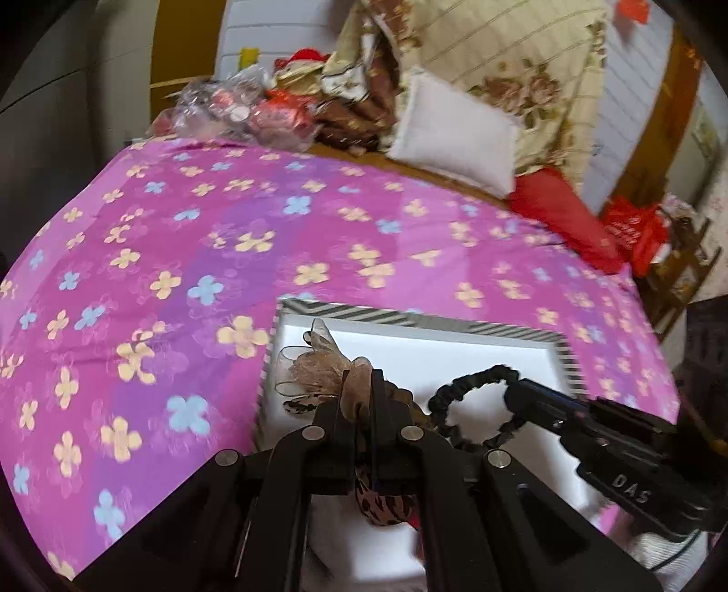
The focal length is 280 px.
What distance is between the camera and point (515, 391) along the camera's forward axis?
139 millimetres

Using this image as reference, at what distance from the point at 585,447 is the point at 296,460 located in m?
0.130

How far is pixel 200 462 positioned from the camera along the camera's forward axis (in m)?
0.155

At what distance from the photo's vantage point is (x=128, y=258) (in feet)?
0.815

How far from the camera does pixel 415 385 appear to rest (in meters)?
0.238

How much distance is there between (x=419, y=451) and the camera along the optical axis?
71mm

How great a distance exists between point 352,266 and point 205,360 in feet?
0.627

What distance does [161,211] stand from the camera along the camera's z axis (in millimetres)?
311

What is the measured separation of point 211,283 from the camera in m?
0.260

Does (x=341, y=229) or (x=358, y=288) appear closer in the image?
(x=358, y=288)

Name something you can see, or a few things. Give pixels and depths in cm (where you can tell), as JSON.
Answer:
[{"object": "pink flowery sheet", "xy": [191, 237], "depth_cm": 29.5}, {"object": "black scrunchie", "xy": [473, 410], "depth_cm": 23.3}, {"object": "leopard-print bow", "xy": [319, 369]}]

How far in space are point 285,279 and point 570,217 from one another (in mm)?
750

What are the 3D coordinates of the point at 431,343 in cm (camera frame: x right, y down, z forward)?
(6.6, 3.7, 27.0)

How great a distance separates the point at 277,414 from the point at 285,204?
30.1 cm

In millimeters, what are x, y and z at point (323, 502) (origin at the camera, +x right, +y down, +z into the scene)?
(-28, 137, 160)

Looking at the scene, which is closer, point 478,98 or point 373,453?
point 373,453

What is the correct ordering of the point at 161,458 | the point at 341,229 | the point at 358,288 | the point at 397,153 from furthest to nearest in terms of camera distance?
the point at 397,153 → the point at 341,229 → the point at 358,288 → the point at 161,458

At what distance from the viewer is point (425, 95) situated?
665 millimetres
